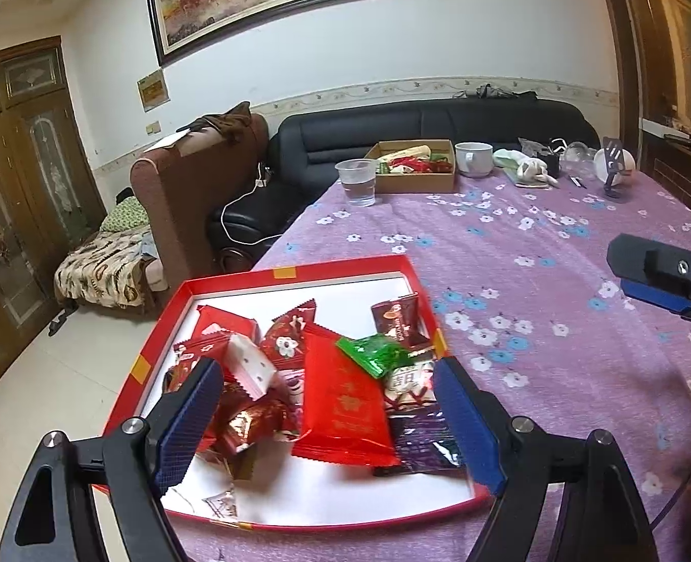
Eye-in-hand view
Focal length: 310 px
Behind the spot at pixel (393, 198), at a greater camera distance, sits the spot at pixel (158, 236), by 0.67 metres.
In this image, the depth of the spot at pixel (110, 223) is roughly 2.03 metres.
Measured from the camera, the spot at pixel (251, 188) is 1.55 metres away.
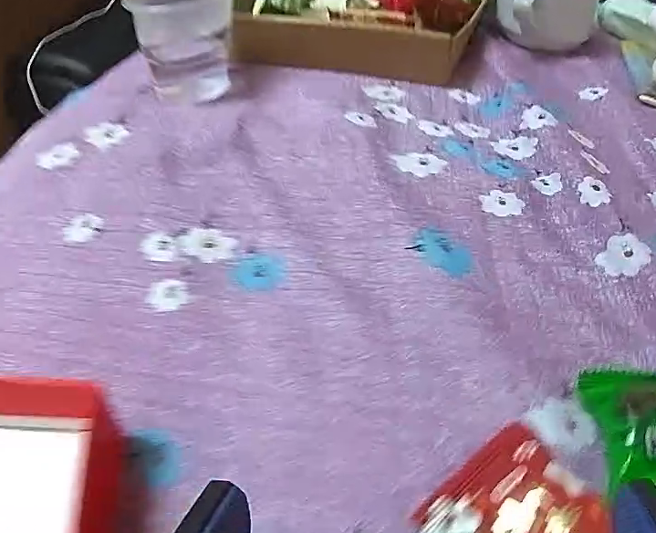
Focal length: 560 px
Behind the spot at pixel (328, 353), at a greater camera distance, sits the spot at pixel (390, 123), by 0.11 metres.
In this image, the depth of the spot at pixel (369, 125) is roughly 0.32 metres.
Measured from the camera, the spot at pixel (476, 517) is 0.15 metres away.
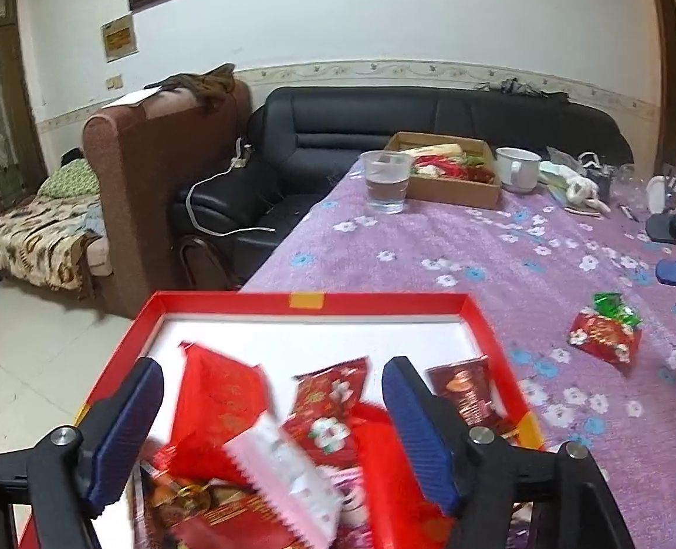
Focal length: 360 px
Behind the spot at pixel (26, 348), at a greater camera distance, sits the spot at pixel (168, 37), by 0.46 metres.
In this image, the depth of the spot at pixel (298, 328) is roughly 0.28 metres.
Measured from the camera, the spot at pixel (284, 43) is 1.61 metres away.
